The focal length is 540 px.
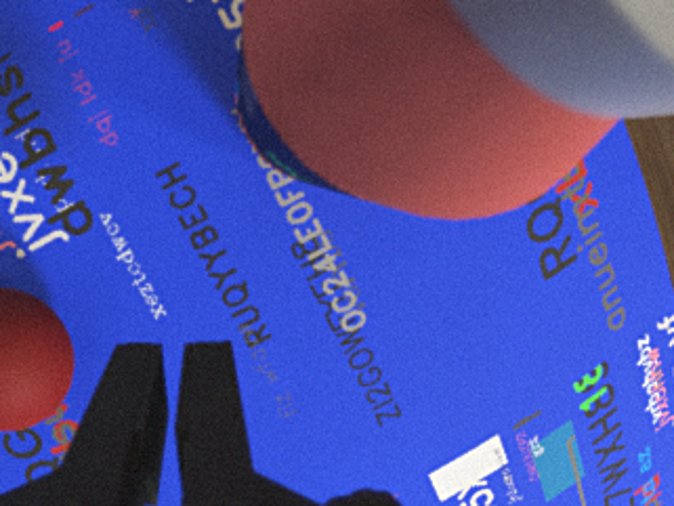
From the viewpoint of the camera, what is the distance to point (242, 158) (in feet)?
0.48

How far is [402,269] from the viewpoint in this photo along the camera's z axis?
0.529 ft

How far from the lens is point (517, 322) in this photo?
0.17m

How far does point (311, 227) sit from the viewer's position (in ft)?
0.51

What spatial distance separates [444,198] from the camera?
5.7cm

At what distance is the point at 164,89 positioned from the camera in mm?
139

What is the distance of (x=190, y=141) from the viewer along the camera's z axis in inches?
5.63

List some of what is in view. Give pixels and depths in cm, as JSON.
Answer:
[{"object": "ball", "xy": [3, 360], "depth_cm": 10.8}]

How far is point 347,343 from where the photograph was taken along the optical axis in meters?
0.16
